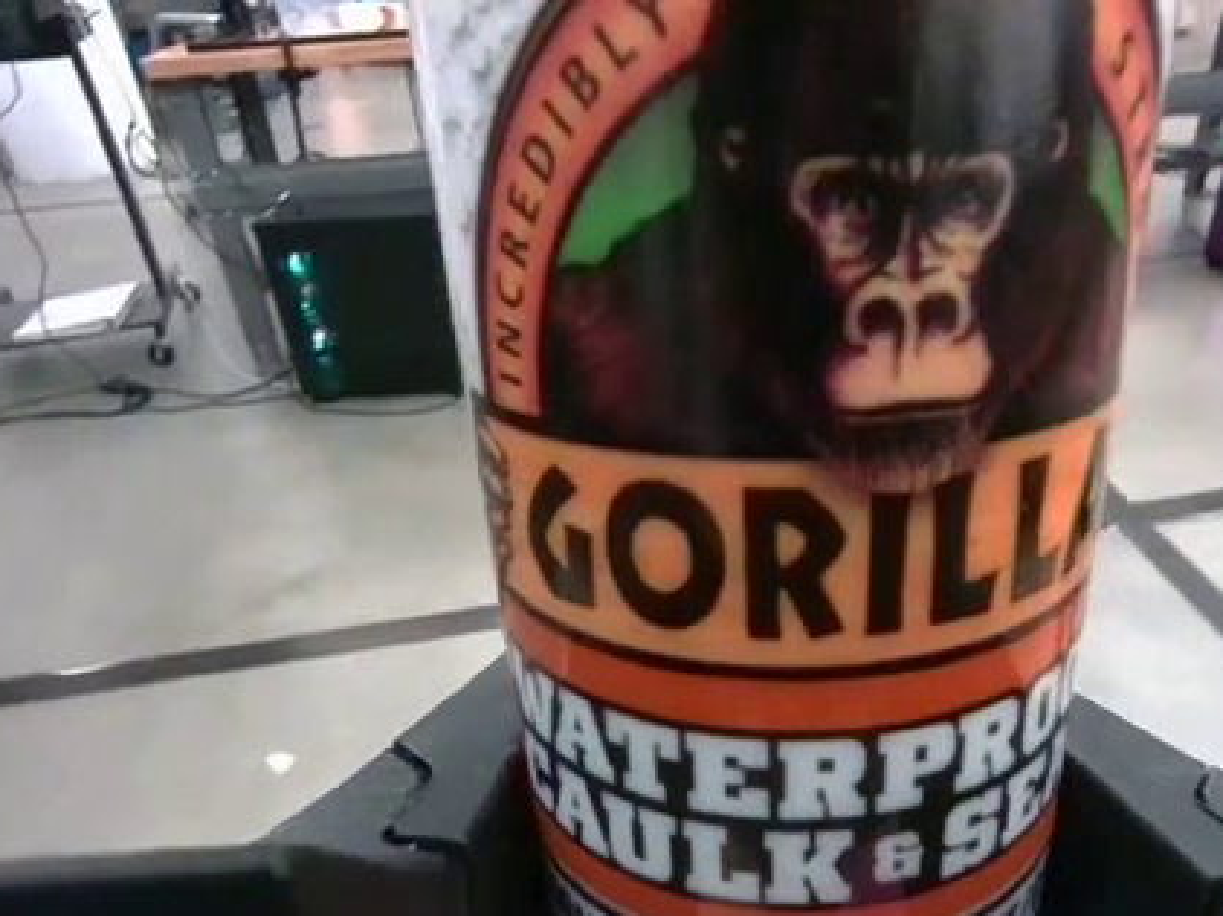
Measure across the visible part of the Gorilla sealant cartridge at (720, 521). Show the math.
Actual size ~ 4.2 cm
Endpoints: (491, 521), (1099, 521)
Size in the image = 1099 - 491 = 608 px
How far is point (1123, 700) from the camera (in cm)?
148.9
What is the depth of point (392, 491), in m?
2.042
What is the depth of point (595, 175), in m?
0.051
